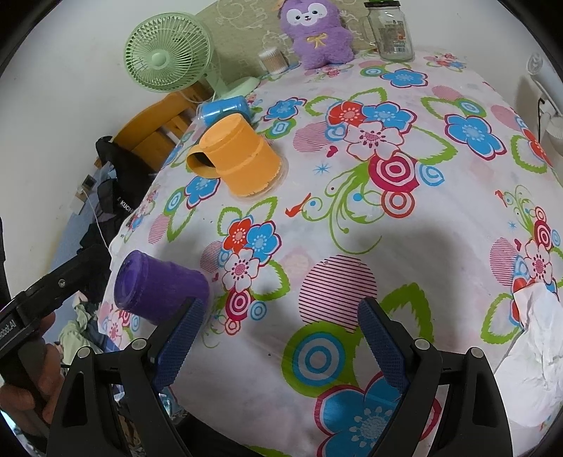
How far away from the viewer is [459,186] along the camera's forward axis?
0.135 m

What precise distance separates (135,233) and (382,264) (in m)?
0.410

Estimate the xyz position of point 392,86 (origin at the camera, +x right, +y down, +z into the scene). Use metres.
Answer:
(0.171, -0.233, 0.234)

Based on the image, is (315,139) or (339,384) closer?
(339,384)

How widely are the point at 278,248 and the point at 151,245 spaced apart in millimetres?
228

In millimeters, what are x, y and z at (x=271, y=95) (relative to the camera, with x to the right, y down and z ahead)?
(-18, -296, 373)

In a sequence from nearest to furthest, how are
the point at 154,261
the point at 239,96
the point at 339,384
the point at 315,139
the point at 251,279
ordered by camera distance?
the point at 339,384, the point at 154,261, the point at 251,279, the point at 315,139, the point at 239,96

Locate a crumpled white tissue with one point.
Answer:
(535, 347)

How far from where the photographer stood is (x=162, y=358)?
0.064 meters

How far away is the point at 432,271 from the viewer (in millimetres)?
123

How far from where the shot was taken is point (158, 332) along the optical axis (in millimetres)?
77

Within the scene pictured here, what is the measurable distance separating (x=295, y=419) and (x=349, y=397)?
4.2 centimetres

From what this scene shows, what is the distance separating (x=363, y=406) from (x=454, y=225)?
0.481 ft

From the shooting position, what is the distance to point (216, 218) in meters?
0.249

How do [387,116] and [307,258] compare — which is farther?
[387,116]

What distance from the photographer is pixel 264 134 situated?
29.4cm

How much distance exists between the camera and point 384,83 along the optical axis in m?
0.245

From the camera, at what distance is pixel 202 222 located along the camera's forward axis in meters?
0.259
